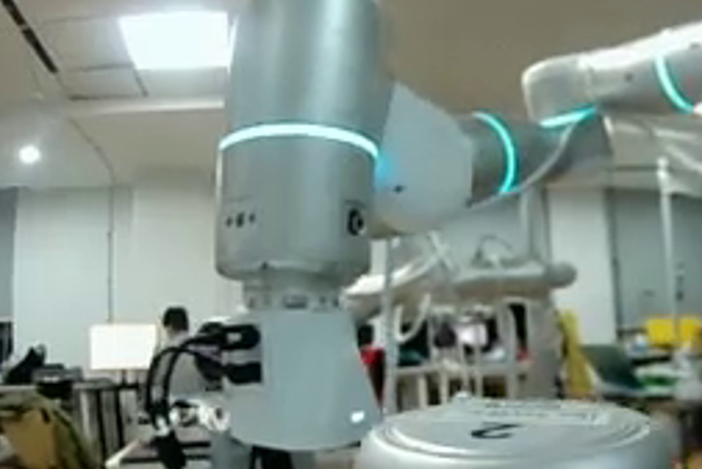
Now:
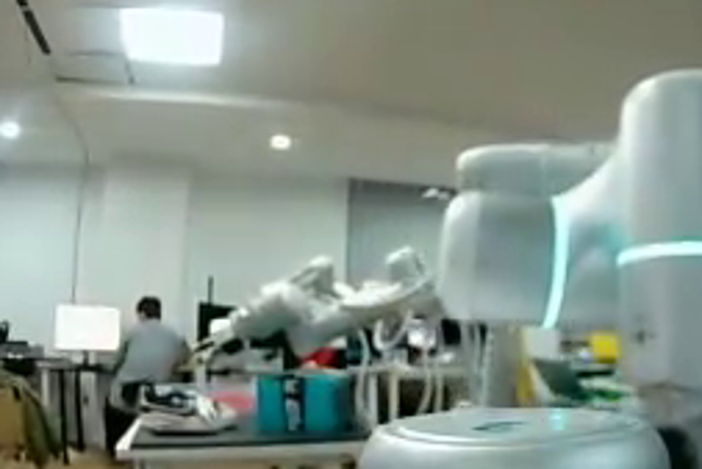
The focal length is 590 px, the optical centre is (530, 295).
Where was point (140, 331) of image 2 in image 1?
[169, 346]
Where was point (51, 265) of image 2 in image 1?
[86, 287]
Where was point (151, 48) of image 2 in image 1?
[159, 56]
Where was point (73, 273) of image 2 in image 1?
[108, 293]
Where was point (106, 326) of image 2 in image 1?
[142, 343]
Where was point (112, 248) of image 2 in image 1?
[145, 266]
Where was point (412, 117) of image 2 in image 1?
[440, 106]
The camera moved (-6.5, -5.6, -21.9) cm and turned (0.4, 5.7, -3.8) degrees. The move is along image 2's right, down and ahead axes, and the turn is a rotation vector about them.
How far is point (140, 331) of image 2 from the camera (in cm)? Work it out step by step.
Same point in image 1: (169, 346)
Lens distortion: too large to triangulate
Estimated depth ~ 317.4 cm
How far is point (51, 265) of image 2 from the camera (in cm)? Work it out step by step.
Same point in image 1: (86, 287)
Lens distortion: too large to triangulate
Estimated depth ~ 369.0 cm
